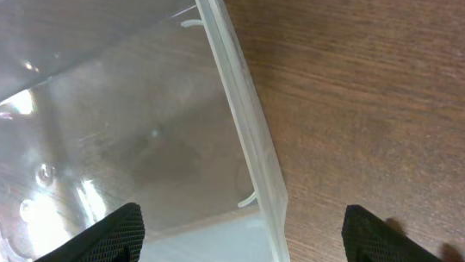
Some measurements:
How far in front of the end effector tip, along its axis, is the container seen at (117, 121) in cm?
14.2 cm.

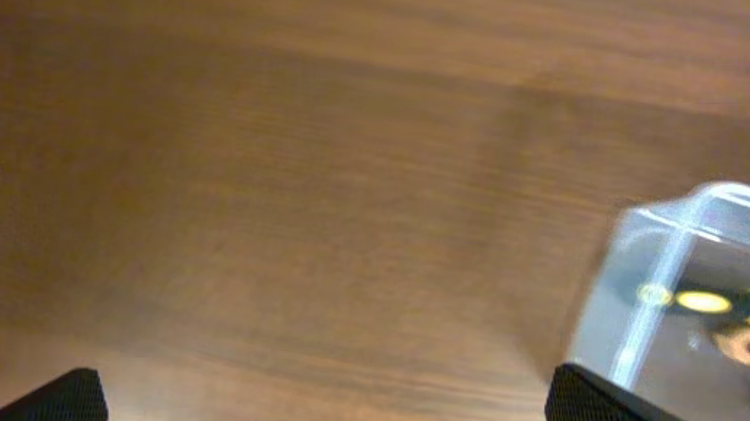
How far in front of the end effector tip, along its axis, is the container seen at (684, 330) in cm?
22.2 cm.

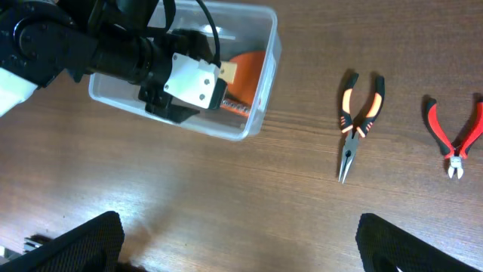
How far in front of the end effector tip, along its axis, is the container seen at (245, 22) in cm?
33.7 cm.

